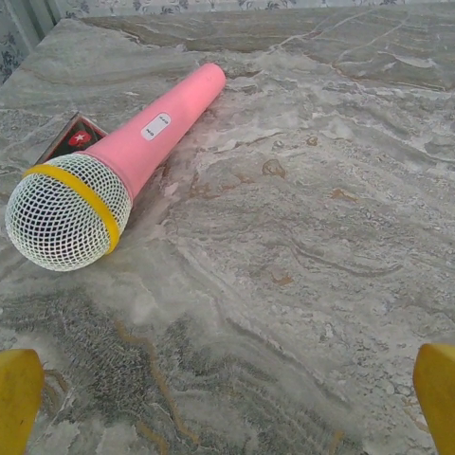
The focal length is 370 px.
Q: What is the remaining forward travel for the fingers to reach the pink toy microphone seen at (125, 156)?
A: 4.6 inches.
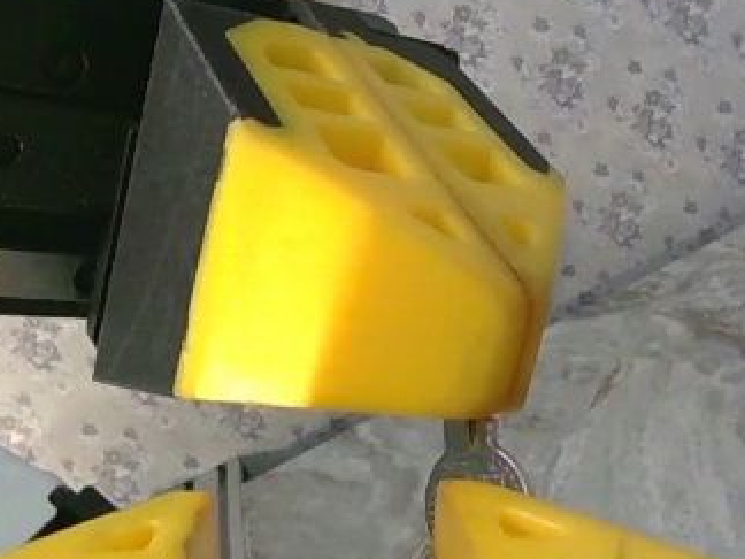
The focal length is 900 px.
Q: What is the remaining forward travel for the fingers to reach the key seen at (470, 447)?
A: 0.4 inches.
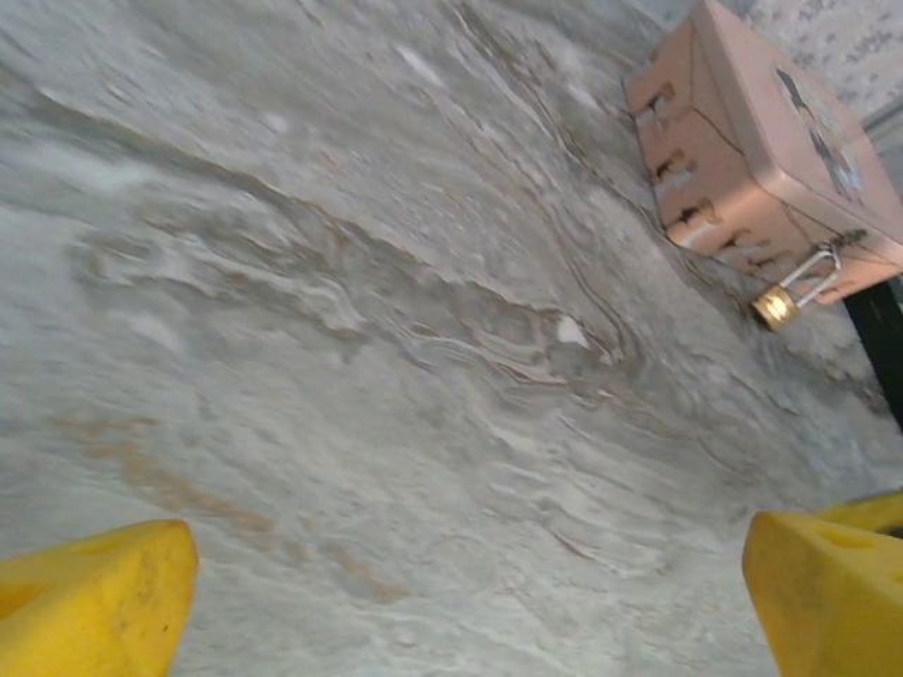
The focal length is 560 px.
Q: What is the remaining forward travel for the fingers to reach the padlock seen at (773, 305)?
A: 12.7 inches.
